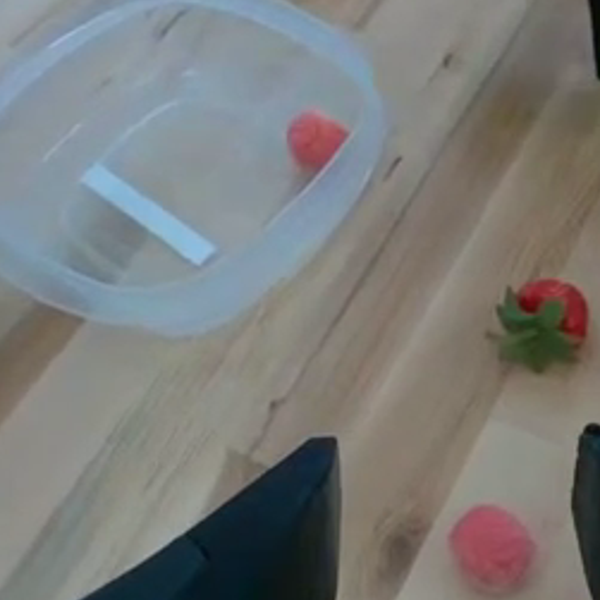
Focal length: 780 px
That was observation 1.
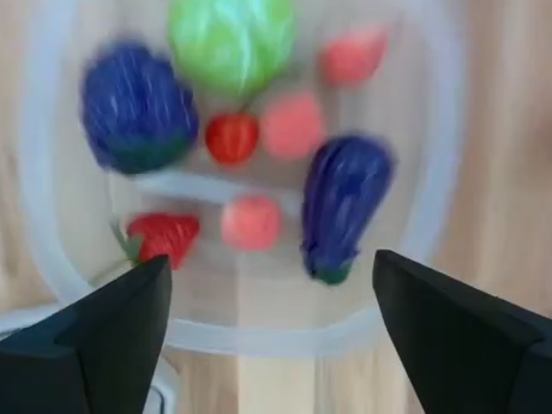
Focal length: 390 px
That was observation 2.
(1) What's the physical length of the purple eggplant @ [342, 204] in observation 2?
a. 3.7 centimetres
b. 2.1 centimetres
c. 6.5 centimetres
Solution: c.
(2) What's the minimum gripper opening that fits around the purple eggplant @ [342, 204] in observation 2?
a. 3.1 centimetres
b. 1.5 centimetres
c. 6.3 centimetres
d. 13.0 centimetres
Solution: a.
